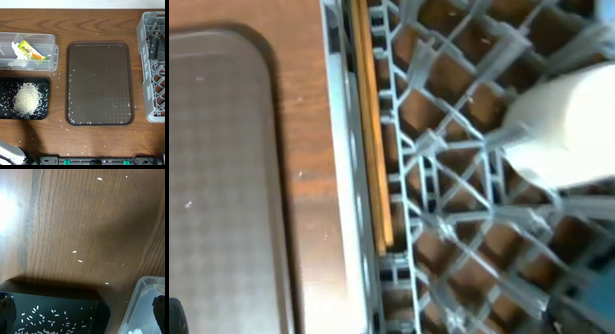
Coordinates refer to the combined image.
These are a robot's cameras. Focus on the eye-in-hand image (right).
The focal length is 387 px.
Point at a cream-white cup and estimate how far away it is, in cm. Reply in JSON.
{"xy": [593, 123], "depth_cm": 20.6}
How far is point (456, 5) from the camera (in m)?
0.305
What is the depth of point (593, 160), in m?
0.213
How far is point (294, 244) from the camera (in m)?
0.320
